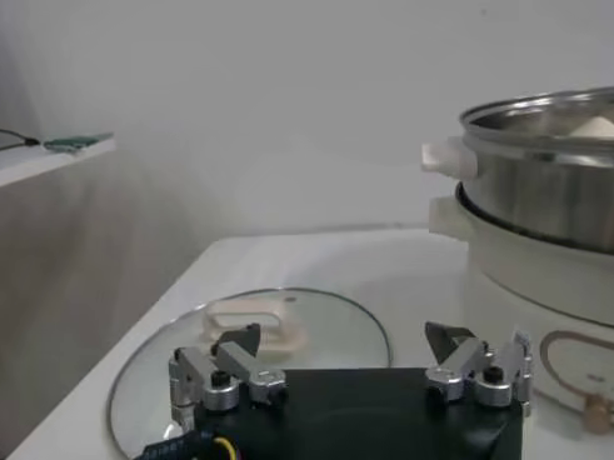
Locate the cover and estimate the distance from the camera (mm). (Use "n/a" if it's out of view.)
(295, 329), 421 millimeters
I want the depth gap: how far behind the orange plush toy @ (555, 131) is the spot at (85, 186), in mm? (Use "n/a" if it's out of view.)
n/a
